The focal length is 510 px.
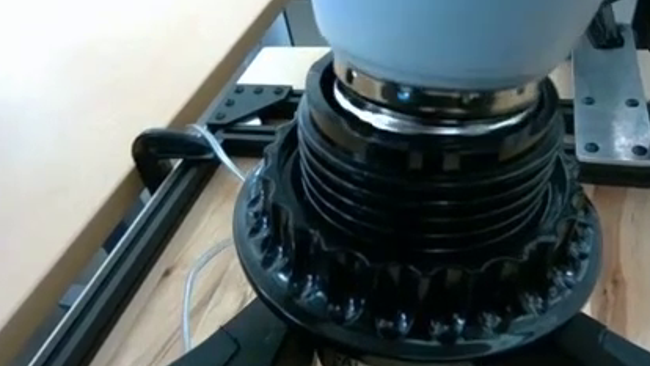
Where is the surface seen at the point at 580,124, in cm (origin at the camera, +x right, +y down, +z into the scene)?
(18.6, -4.2, 36.1)

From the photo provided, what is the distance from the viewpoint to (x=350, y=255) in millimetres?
65

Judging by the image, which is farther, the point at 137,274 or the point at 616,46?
the point at 616,46

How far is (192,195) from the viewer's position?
41.4cm

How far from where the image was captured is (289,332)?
74mm

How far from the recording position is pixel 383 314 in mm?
65

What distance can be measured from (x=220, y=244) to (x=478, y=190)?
326mm

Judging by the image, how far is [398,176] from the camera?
6.2 centimetres

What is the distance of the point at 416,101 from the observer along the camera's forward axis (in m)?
0.06

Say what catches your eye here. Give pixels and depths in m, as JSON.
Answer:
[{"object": "black ribbed socket", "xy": [418, 225], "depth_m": 0.063}]

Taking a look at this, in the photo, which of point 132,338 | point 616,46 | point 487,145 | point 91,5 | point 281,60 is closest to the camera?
point 487,145

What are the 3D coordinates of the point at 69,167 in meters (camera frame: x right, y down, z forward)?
(-0.229, -0.014, 0.469)

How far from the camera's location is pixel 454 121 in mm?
60

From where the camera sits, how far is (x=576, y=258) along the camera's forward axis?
0.232 feet

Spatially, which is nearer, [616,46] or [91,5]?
[616,46]

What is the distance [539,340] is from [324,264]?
0.03 metres

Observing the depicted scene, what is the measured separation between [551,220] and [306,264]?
3.5cm
